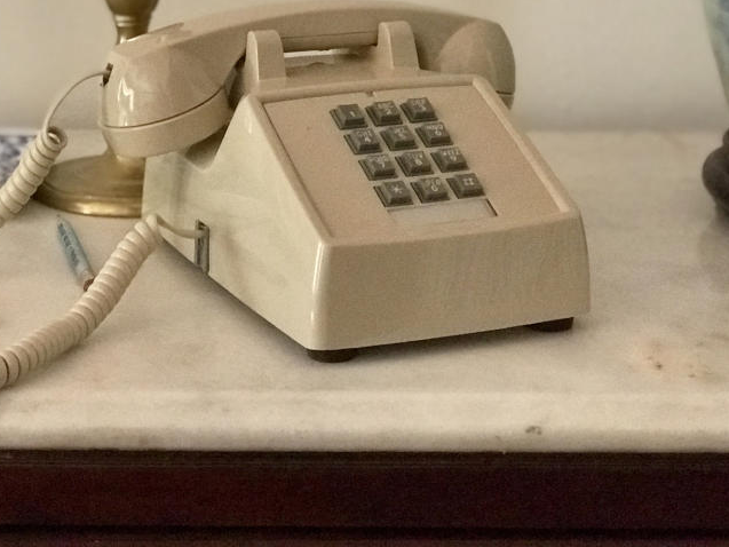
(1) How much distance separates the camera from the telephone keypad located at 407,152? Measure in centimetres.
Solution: Looks like 81.4 cm.
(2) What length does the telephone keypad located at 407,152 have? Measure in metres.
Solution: close to 0.076 m
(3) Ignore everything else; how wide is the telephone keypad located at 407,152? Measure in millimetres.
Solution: My estimate is 47 mm.
